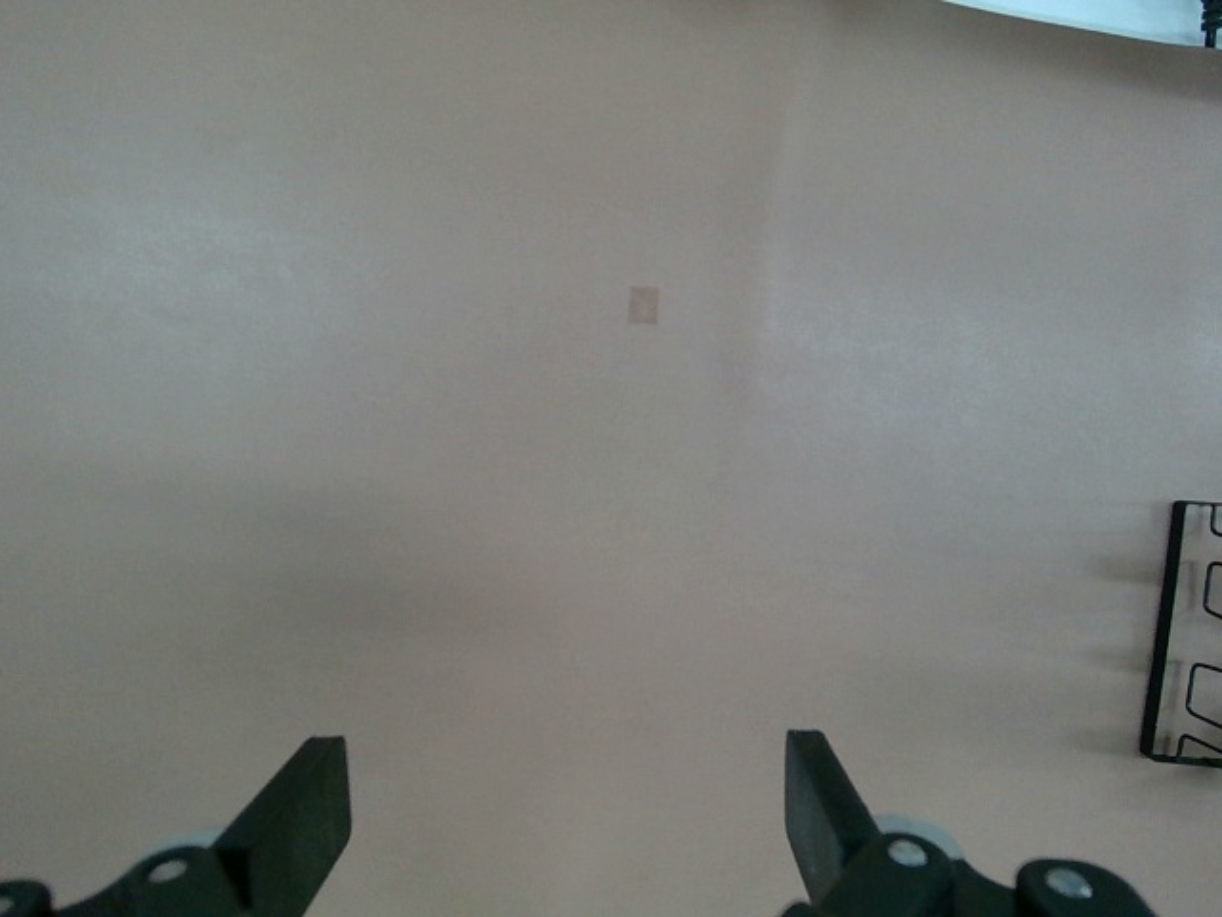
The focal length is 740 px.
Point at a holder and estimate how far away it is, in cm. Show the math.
Pixel: (1184, 631)
Endpoints: (1180, 501), (1180, 763)
Apparent size = 763 - 501 = 262 px
True size ~ 22.9 cm
Distance = focal length * true size / apparent size = 740 * 22.9 / 262 = 64.7 cm
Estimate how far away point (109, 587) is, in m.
0.624
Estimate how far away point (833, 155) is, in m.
0.603
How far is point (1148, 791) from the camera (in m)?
0.643
